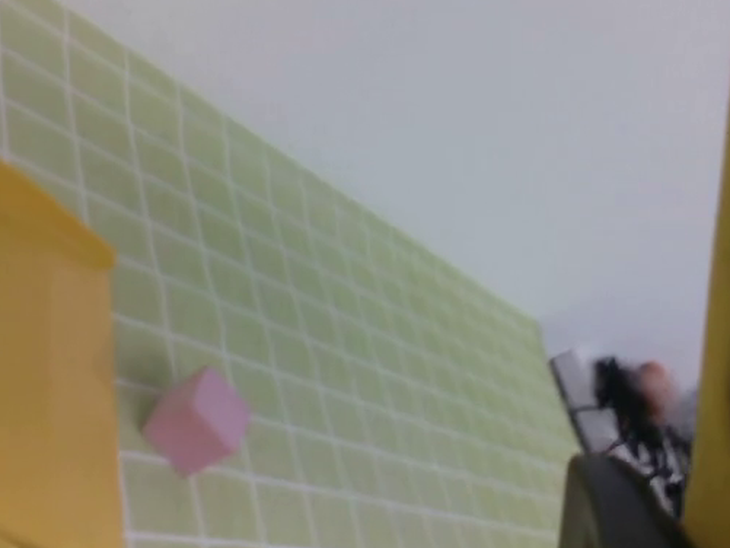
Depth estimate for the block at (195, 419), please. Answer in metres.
0.425 m
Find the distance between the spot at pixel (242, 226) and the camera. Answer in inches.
24.5 in
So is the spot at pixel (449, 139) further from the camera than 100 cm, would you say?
Nope
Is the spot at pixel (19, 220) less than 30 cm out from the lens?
Nope
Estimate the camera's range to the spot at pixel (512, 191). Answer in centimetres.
86.8 cm
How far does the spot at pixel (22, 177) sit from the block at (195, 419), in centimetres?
14.6 cm
